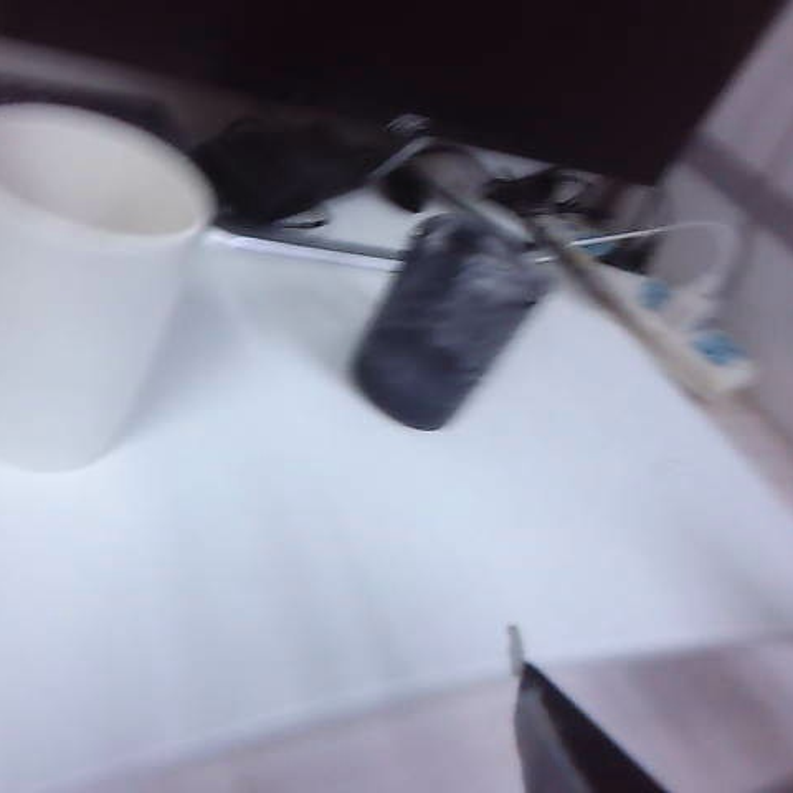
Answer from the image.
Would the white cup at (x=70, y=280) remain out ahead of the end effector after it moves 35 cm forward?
Nope.

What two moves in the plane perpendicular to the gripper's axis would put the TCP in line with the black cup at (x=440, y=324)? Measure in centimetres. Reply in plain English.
Go 7.8 cm to the right and 7.2 cm down.

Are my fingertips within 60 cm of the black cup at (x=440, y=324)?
Yep.

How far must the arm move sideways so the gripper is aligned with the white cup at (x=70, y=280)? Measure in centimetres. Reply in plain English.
It's 6.6 cm to the left.

